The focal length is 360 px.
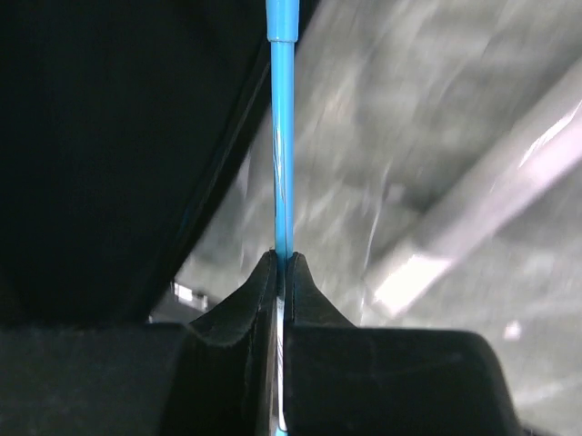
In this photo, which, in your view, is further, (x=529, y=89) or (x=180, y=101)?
(x=180, y=101)

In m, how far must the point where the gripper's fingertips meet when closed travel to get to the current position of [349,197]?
0.07

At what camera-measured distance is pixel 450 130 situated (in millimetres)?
162

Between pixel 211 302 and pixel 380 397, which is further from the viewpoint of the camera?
pixel 211 302

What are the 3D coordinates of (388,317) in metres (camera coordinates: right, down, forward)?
(0.058, 0.065, 0.229)

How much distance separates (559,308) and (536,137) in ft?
0.34

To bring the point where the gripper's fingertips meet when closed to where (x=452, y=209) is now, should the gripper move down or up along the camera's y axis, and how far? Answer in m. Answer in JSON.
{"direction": "up", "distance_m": 0.022}

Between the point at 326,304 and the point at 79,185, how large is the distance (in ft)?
0.71

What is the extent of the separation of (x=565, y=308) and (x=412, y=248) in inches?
3.55

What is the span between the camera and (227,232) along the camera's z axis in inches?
9.45

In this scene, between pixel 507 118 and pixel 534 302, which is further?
pixel 534 302

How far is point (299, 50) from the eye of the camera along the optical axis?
0.17m

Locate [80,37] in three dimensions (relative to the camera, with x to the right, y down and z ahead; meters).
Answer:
(-0.121, -0.100, 0.197)

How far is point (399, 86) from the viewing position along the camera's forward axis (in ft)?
0.53

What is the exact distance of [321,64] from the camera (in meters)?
0.17

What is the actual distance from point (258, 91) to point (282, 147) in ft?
0.27

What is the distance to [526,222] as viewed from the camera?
0.17m

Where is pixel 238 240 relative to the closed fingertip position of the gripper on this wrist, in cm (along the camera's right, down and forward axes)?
(-3.4, -0.2, 9.1)

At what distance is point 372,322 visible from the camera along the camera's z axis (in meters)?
0.24

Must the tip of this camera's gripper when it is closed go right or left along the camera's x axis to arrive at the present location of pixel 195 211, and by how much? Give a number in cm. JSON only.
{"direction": "left", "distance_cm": 6.2}

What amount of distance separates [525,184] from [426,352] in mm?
139

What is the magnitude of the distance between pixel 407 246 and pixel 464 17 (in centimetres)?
10.2

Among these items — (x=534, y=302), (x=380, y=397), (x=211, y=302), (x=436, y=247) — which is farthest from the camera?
(x=211, y=302)

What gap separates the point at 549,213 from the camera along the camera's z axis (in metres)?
0.17

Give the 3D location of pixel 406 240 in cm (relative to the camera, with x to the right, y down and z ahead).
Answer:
(5.5, 1.2, 18.2)

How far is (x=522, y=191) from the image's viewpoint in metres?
0.14

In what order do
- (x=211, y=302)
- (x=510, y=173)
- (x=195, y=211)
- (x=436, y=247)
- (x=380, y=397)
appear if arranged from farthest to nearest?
(x=211, y=302), (x=195, y=211), (x=436, y=247), (x=510, y=173), (x=380, y=397)
